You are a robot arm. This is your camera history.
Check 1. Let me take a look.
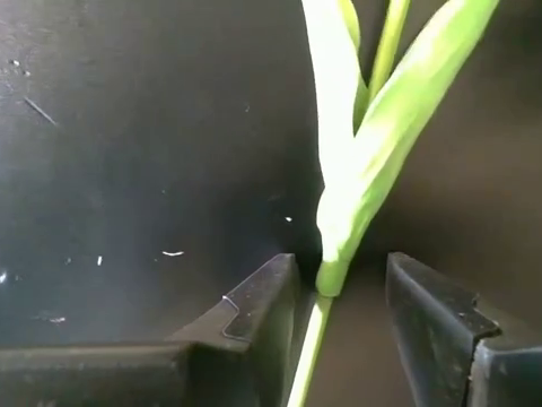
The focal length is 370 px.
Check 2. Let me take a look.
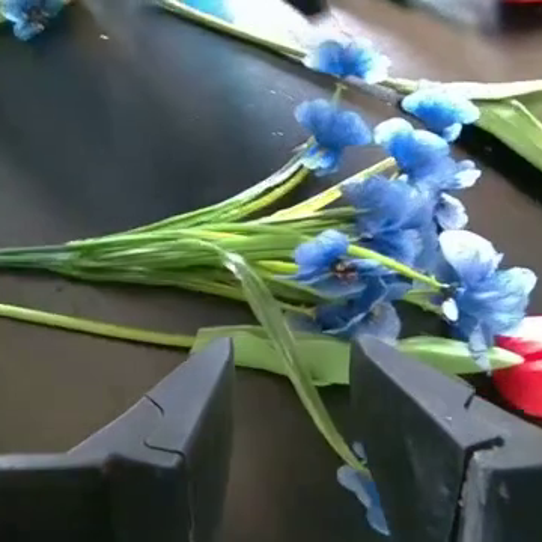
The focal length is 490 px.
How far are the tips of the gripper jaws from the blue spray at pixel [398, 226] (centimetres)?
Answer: ~8 centimeters
